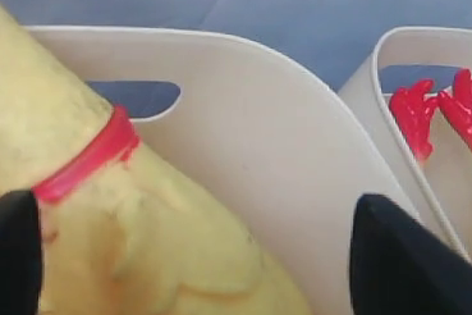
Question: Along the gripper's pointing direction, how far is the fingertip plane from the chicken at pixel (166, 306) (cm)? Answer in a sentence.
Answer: The axial distance from the jaws to the chicken at pixel (166, 306) is 3.9 cm.

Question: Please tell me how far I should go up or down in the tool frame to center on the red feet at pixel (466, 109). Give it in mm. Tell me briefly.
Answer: It's 66 mm down.

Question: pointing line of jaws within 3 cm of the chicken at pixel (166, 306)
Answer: Nope

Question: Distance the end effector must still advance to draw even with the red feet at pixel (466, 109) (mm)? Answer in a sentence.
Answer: Along where the gripper points, the separation between its tips and the red feet at pixel (466, 109) is 203 mm.

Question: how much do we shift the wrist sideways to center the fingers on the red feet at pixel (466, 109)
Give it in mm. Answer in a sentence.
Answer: Seen from the wrist camera, the red feet at pixel (466, 109) is offset from the fingertips by 142 mm to the right.

